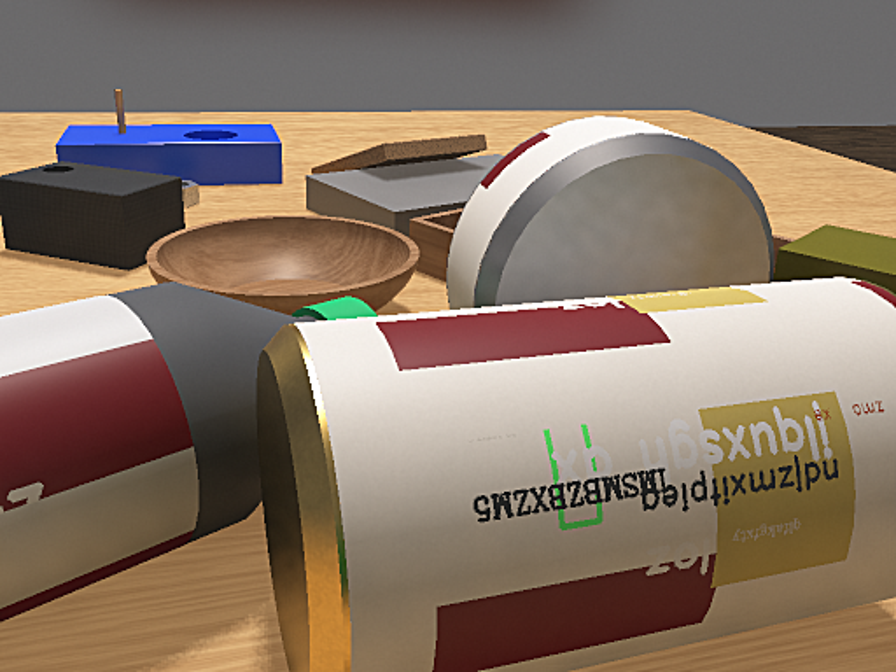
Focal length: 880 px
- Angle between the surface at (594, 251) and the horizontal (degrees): 90°
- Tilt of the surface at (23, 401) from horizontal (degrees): 42°
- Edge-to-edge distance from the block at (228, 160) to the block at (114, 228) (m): 0.08 m
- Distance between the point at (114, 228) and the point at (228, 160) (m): 0.16 m
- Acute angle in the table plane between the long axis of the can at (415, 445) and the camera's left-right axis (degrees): 18°
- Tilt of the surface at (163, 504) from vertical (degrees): 7°
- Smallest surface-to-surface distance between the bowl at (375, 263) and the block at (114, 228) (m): 0.04 m
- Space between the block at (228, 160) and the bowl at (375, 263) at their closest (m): 0.17 m
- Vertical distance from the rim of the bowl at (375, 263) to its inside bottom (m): 0.02 m
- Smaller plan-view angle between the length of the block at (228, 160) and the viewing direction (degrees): 74°
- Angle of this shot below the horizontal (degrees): 23°
